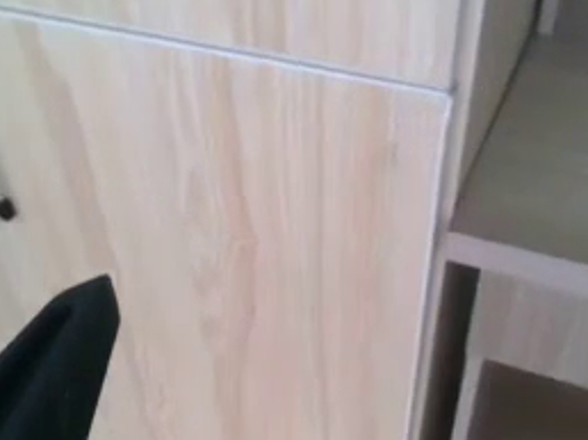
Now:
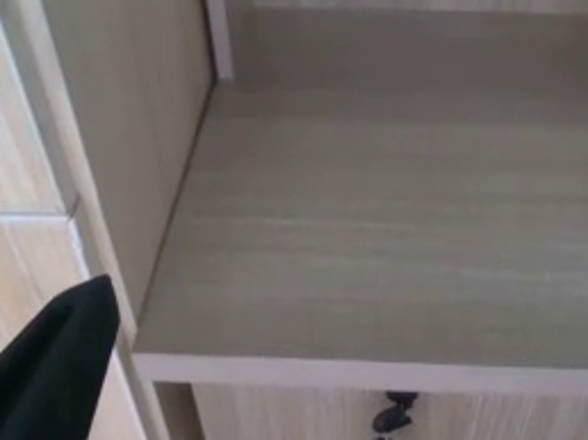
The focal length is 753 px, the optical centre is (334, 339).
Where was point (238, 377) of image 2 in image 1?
[527, 272]
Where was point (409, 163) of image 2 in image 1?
out of view
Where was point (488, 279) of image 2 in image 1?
out of view
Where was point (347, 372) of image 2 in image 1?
out of view
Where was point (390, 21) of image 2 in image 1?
out of view
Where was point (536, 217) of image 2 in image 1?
out of view
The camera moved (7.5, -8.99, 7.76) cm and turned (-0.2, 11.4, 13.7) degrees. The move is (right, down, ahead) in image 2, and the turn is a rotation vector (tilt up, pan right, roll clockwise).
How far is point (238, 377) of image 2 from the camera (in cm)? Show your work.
Same point in image 1: (527, 272)
Lens distortion: small
Without the rotation = (527, 272) rotated by (0.2, -11.4, -13.7) degrees = (354, 246)
Shift in y = 246 - 377 = -131 px
Pixels from centre = 246 - 339 = -93 px
Depth = (focal length × move down - pixels from centre × move ahead) / shift = (753 × (-8.99) - (-93) × 7.76) / (-131) = (-6769.47 - (-721.68)) / (-131) = -6047.79 / (-131) = 46.2 cm
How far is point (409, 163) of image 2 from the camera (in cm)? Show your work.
Same point in image 1: out of view, so can't triangulate
Depth by eye ≈ 56.3 cm
